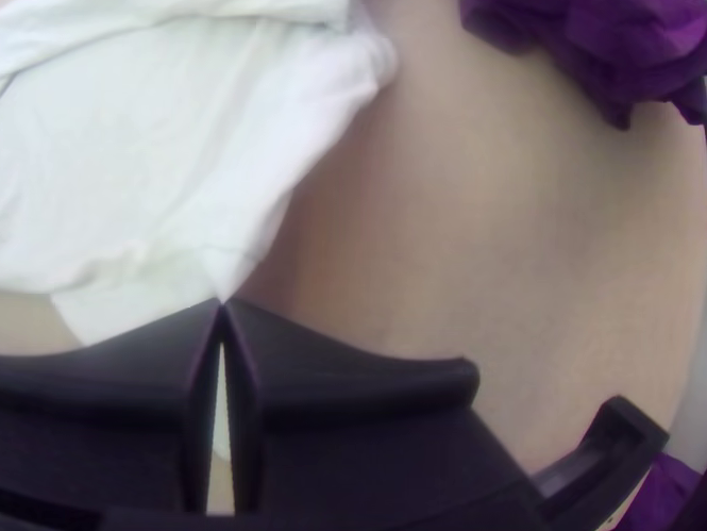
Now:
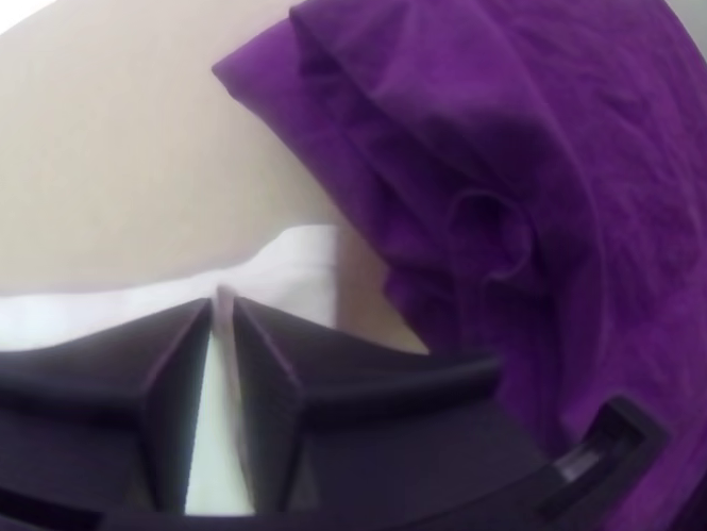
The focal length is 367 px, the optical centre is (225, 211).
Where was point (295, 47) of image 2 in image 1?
out of view
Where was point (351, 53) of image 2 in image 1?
out of view
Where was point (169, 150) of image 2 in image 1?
out of view
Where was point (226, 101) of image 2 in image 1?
out of view
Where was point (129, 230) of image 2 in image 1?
out of view
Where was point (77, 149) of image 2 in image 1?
out of view
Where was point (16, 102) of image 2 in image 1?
out of view
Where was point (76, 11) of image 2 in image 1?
out of view
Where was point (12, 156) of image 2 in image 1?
out of view
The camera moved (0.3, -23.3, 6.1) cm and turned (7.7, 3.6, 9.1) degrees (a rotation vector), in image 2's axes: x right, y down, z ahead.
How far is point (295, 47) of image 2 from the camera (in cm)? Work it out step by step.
Same point in image 1: out of view, so can't triangulate
Depth by eye ≈ 12.5 cm
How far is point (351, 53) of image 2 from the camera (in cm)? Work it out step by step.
Same point in image 1: out of view, so can't triangulate
Depth by eye ≈ 10.1 cm
